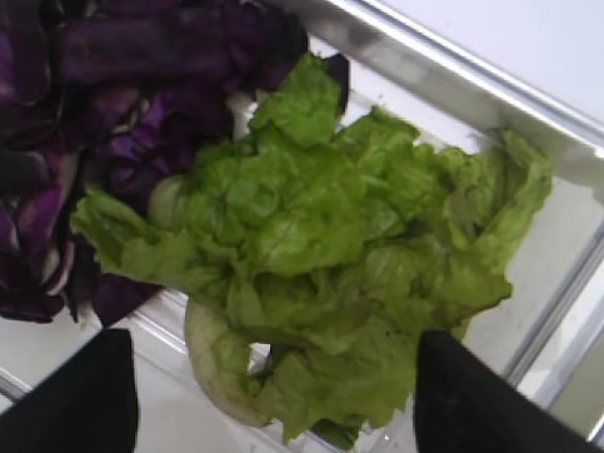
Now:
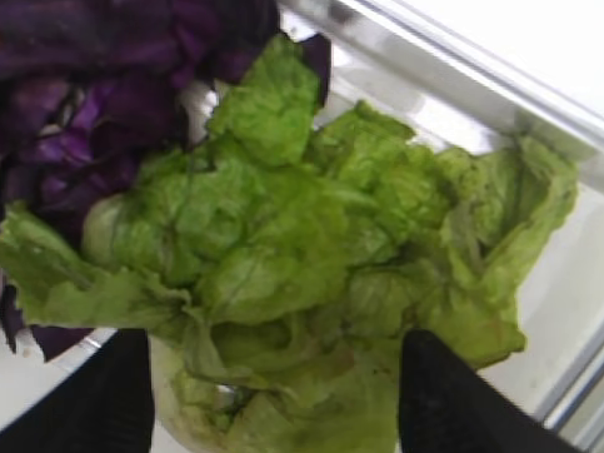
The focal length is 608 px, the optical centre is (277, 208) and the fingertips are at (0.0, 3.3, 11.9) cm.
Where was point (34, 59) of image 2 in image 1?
[116, 67]
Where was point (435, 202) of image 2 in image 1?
[437, 191]
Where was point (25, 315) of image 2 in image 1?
[103, 266]
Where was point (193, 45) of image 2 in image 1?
[242, 58]
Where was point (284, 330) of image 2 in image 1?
[313, 289]
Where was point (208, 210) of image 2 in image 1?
[252, 185]
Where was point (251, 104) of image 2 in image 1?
[286, 106]
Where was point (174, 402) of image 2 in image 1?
[213, 366]
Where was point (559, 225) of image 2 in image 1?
[539, 208]
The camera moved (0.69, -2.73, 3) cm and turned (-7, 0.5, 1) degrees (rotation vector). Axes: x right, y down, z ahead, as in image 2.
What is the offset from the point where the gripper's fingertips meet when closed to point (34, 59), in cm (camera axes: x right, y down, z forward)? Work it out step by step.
In image 1: (116, 67)
Lens distortion: small
Without the rotation = (116, 67) rotated by (7, -0.5, -1) degrees = (101, -11)
Disparity in y = -11 - 59 = -70 px
Pixels from centre = -11 - 208 = -219 px
Depth = (focal length · move down - pixels from centre · move ahead) / disparity = (608 · (-2.73) - (-219) · 3) / (-70) = (-1659.84 - (-657)) / (-70) = -1002.84 / (-70) = 14.3 cm
Right of the camera = (x - centre x) · depth / focal length = (34 - 277) · 14.3 / 608 = -5.7 cm
Down from the camera = (y - centre y) · depth / focal length = (59 - 208) · 14.3 / 608 = -3.5 cm
From the fingertips = (right, down, depth) - fingertips = (-5.7, -3.5, 14.3) - (0.0, 3.3, 11.9) = (-5.7, -6.8, 2.4) cm
Between the fingers? no
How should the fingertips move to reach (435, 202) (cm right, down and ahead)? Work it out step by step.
In image 1: (437, 191)
Lens distortion: small
Without the rotation = (437, 191) rotated by (7, -0.5, -1) degrees = (432, 113)
Disparity in y = 113 - 202 = -89 px
Pixels from centre = 113 - 208 = -95 px
Depth = (focal length · move down - pixels from centre · move ahead) / disparity = (608 · (-2.73) - (-95) · 3) / (-89) = (-1659.84 - (-285)) / (-89) = -1374.84 / (-89) = 15.4 cm
Right of the camera = (x - centre x) · depth / focal length = (435 - 277) · 15.4 / 608 = 4.0 cm
Down from the camera = (y - centre y) · depth / focal length = (202 - 208) · 15.4 / 608 = -0.2 cm
From the fingertips = (right, down, depth) - fingertips = (4.0, -0.2, 15.4) - (0.0, 3.3, 11.9) = (4.0, -3.5, 3.5) cm
Between the fingers? no
